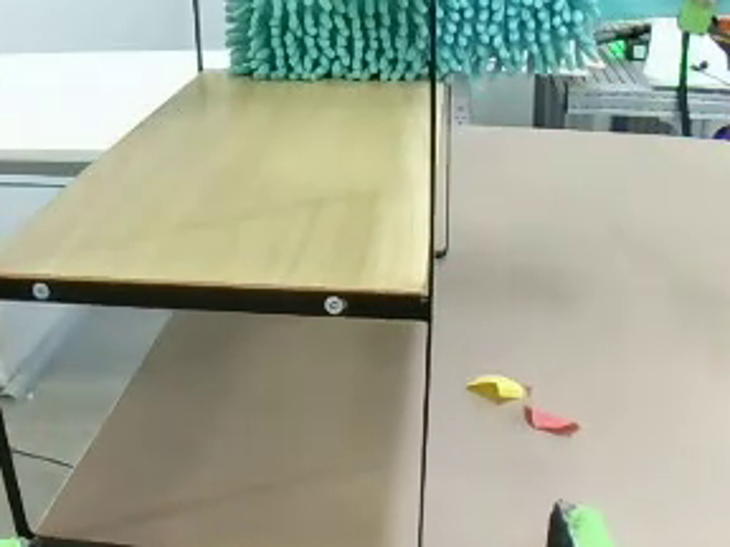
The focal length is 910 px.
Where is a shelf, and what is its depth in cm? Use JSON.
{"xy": [249, 181], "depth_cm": 47.6}
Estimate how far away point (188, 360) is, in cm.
63.1
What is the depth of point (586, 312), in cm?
65.8
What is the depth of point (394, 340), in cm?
64.4
